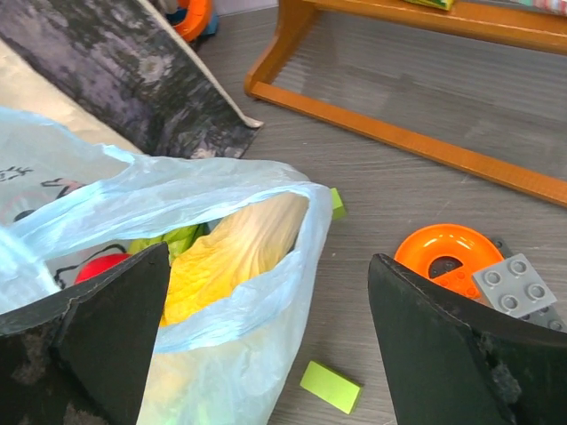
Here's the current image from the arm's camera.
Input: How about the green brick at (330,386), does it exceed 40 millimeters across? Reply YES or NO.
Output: NO.
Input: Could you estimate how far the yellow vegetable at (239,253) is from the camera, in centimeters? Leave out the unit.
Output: 36.5
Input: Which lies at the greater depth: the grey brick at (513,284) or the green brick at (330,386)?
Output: green brick
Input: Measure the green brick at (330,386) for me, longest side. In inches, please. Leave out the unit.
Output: 2.0
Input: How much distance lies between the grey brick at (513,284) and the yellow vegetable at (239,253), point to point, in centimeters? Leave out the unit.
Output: 22.3
